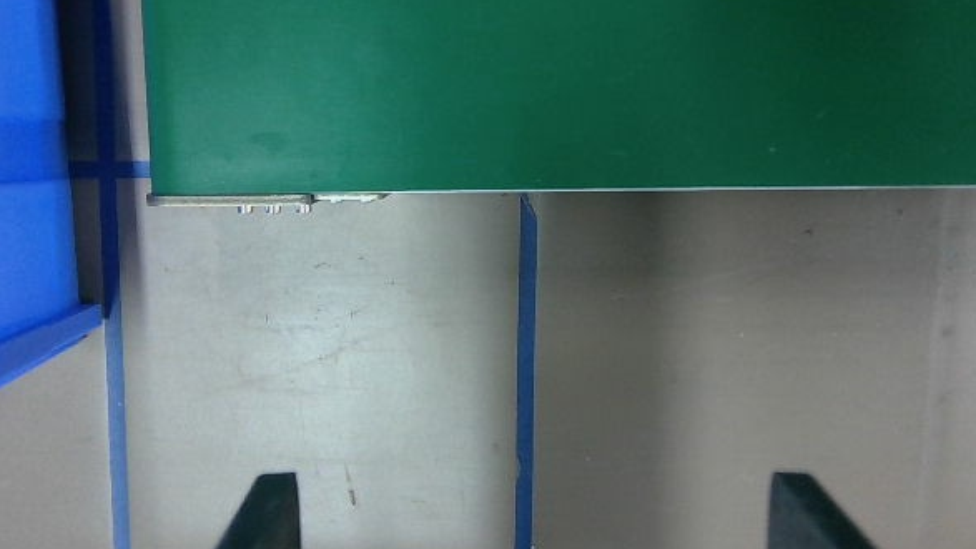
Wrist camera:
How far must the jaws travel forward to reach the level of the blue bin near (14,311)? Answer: approximately 21.5 cm
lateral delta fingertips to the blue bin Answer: left by 24.4 cm
